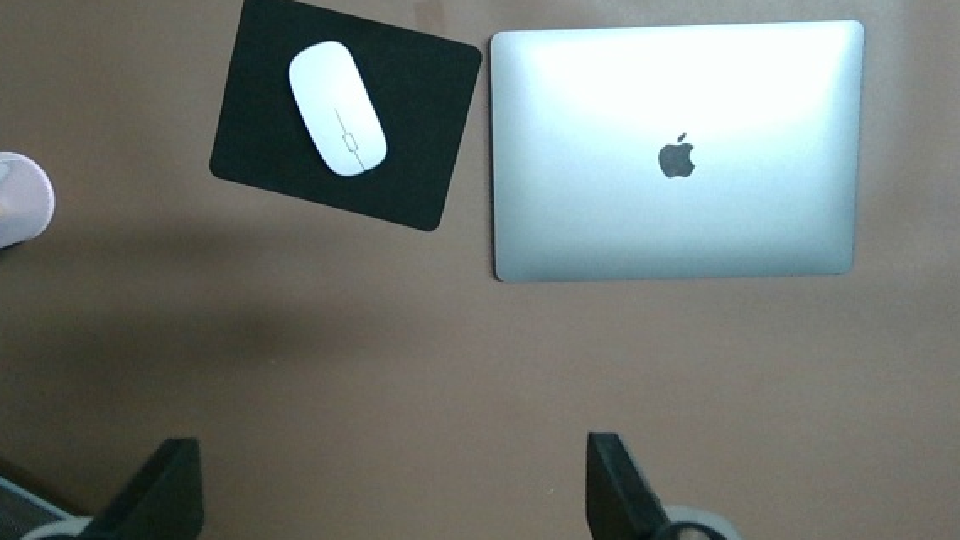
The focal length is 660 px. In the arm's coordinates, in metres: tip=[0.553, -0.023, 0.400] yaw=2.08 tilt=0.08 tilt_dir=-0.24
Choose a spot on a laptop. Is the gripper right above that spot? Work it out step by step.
Laptop: pixel (680, 149)
Going straight down, the gripper lands at: (453, 205)
Offset right in the image ≈ 0.190 m
Offset up in the image ≈ 0.046 m
Image right, in the arm's axes = (cos(yaw), sin(yaw)) = (cos(2.08), sin(2.08)) = (-0.487, 0.873)
Image up, in the arm's axes = (-sin(yaw), cos(yaw)) = (-0.873, -0.487)
Move = offset right · image right + offset up · image up = 0.190 · (-0.487, 0.873) + 0.046 · (-0.873, -0.487) = (-0.133, 0.143) m
Target = tip + move = (0.553, -0.023) + (-0.133, 0.143) = (0.420, 0.120) m
Distance to move = √((-0.133)² + 0.143²) = 0.195 m
Lined up (within 0.02 m)? 0.195 ≥ 0.02, so no
